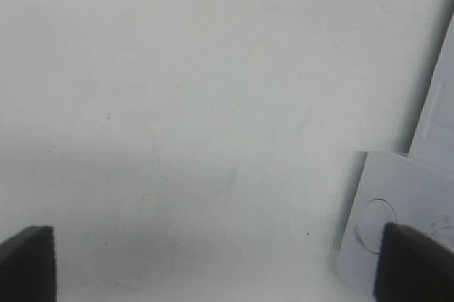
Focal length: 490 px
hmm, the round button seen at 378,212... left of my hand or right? Right
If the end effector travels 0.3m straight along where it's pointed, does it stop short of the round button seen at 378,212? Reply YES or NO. NO
